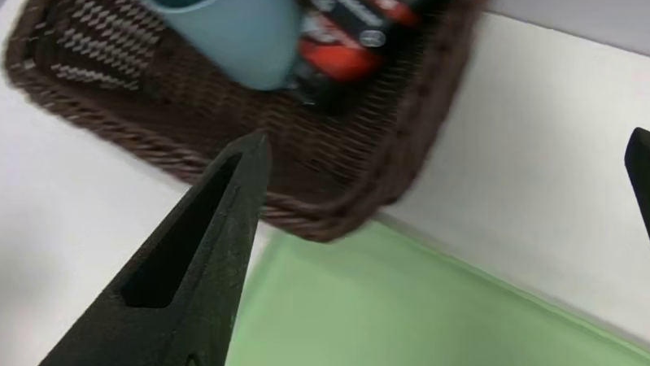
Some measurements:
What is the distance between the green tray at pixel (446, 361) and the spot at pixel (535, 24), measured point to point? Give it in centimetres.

About 22.8cm.

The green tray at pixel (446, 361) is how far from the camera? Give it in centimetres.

That's 28.9cm.

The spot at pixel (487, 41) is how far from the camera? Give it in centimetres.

It's about 35.4cm away.

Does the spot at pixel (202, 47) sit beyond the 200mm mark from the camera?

yes

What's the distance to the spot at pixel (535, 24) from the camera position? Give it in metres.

Looks like 0.343m.

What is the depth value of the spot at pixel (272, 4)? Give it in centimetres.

It's about 32.1cm away.

